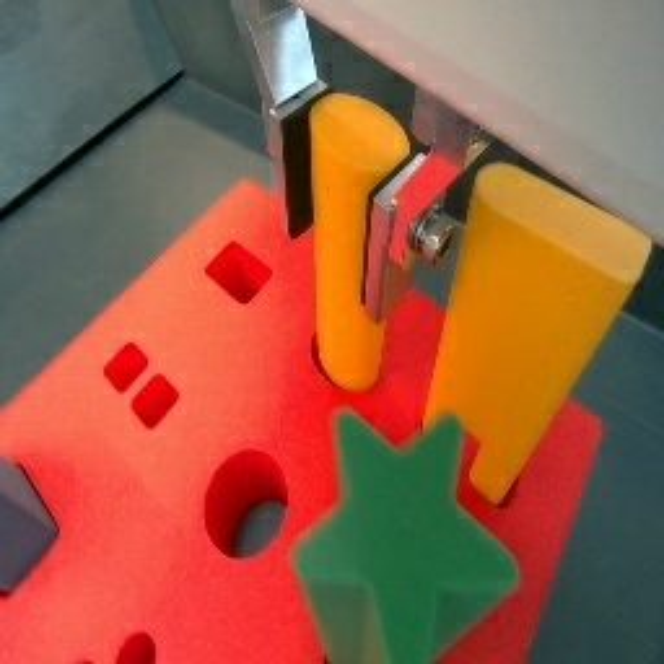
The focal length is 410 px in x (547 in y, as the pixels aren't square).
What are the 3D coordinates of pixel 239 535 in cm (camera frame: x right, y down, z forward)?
(-4.4, 7.9, 20.8)

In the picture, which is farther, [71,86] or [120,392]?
[71,86]

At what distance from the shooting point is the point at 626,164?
0.198ft

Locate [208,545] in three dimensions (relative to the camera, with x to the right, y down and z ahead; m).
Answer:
(-0.047, 0.066, 0.164)

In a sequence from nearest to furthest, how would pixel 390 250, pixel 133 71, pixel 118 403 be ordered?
1. pixel 390 250
2. pixel 118 403
3. pixel 133 71

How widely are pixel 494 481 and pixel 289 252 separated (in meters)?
0.142

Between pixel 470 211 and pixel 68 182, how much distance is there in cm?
37.9

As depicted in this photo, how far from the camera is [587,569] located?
19.7 cm

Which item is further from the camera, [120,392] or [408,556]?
[120,392]

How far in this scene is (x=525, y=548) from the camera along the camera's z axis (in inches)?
6.18

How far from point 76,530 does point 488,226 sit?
18.2 centimetres

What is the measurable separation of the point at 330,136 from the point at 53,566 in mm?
168

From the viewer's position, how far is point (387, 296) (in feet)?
0.453

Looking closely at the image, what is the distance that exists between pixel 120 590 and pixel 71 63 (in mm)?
380

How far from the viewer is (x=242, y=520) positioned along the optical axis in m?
0.211

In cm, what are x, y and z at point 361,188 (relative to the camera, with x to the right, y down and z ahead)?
(1.1, -3.3, 12.5)

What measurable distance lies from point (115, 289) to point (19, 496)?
0.541 ft

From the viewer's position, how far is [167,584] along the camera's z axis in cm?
15.8

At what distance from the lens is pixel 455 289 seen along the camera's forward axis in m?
0.124

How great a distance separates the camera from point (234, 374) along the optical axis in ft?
0.660

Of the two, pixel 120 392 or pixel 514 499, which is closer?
pixel 514 499

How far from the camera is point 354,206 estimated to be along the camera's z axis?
13.0 centimetres

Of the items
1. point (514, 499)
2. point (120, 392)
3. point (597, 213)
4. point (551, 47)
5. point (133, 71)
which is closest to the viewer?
point (551, 47)
